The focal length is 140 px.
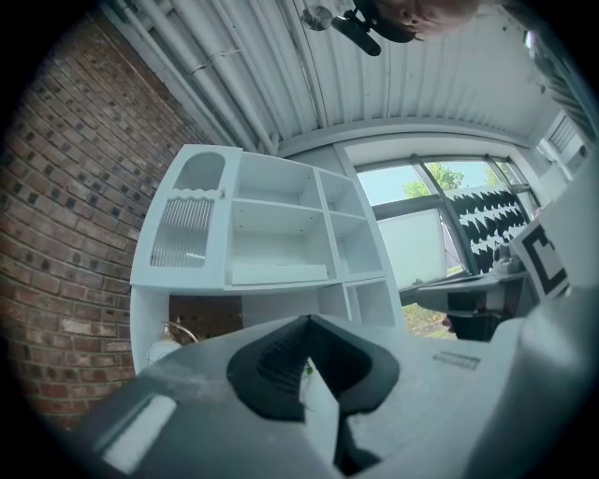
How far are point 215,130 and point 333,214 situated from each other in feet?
4.01

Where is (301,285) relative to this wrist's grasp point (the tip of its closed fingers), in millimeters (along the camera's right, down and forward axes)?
(-9, 90, 331)

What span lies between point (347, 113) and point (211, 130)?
4.470 feet

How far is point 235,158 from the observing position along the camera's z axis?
0.53m

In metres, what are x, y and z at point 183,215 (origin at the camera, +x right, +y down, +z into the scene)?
(-0.376, -0.082, 0.370)

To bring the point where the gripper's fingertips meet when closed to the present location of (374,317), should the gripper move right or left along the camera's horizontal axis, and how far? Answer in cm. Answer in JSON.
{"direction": "right", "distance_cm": 36.2}

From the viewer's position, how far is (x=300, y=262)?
28.92 inches

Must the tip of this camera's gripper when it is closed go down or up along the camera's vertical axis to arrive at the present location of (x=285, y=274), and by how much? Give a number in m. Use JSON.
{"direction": "down", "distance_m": 0.051}

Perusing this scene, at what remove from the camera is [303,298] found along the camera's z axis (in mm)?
902

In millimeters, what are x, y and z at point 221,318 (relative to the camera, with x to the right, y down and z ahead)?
(-511, 491, 759)

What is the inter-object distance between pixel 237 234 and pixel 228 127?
0.99 meters

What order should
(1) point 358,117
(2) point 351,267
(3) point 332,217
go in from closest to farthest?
(3) point 332,217
(2) point 351,267
(1) point 358,117

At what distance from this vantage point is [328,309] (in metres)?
0.57

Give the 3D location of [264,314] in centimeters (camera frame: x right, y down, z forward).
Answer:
(-27.0, 52.8, 92.7)

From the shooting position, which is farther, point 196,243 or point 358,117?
point 358,117

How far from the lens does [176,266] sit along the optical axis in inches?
12.24

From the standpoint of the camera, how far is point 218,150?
1.708 feet

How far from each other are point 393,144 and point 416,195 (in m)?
0.62

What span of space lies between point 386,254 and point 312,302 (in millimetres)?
584

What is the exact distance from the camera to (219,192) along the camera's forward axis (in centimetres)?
44.3

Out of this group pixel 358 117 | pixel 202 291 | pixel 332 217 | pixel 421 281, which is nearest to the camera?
pixel 202 291

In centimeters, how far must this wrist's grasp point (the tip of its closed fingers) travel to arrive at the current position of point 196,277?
36.0

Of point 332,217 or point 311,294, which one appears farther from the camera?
point 311,294

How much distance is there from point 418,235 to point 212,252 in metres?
1.58

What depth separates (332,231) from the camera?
1.920 ft

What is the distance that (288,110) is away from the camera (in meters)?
1.13

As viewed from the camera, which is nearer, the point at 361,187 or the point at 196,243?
the point at 196,243
